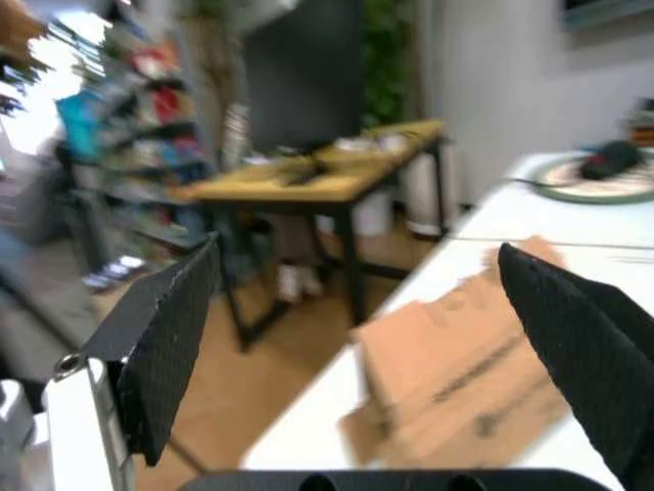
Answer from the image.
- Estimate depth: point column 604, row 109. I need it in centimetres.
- Roughly 184.4 centimetres.
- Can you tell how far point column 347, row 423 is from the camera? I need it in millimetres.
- Roughly 259 millimetres.
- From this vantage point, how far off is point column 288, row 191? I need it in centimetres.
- Roughly 114.8 centimetres.
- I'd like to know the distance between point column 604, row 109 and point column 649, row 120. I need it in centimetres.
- Roughly 33.3 centimetres.
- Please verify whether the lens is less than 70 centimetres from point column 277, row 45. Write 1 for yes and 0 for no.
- 0
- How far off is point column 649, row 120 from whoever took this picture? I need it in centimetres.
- Roughly 154.3 centimetres.
